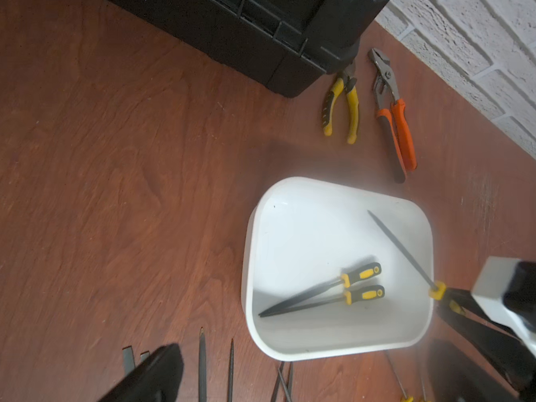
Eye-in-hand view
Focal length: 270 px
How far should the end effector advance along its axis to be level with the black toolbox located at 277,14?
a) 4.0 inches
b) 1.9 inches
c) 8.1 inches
c
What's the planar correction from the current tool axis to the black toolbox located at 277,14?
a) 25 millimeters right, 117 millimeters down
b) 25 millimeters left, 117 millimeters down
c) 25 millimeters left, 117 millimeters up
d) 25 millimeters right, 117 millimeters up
c
